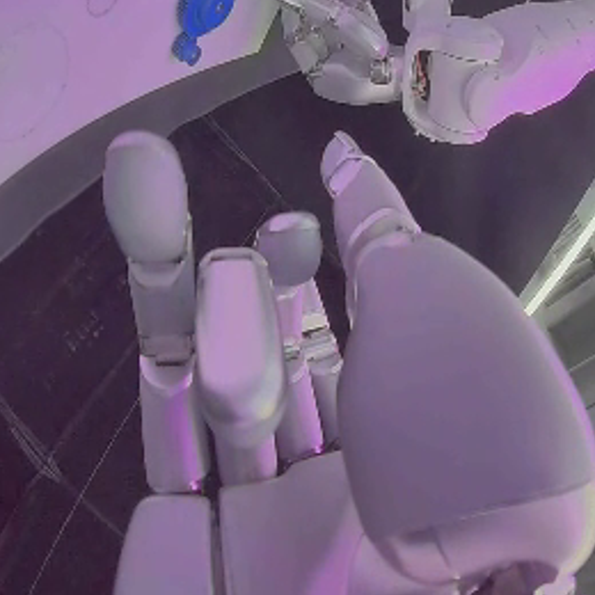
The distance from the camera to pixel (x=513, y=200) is 38.4in.
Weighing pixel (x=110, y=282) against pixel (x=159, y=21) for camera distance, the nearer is pixel (x=159, y=21).
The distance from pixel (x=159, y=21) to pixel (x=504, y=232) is 49.1in.
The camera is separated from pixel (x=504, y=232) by 40.4in.
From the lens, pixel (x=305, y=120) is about 39.9in away.
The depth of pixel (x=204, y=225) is 35.9in.
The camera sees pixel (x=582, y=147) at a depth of 32.9in.
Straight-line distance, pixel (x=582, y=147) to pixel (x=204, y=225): 57.9in.
